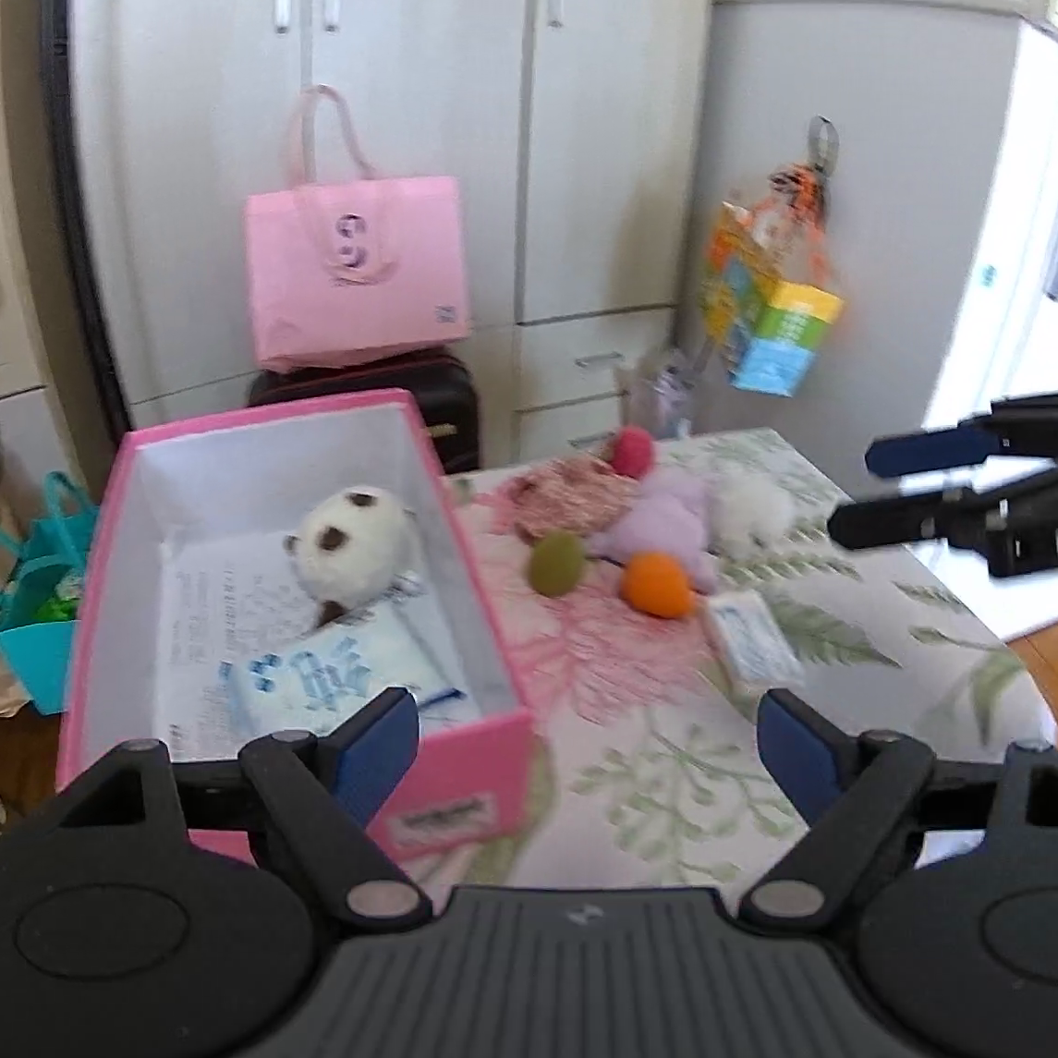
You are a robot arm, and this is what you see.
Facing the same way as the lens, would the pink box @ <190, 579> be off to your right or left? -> left
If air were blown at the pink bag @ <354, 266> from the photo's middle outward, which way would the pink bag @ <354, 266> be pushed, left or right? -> left
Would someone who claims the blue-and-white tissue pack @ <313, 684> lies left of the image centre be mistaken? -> no
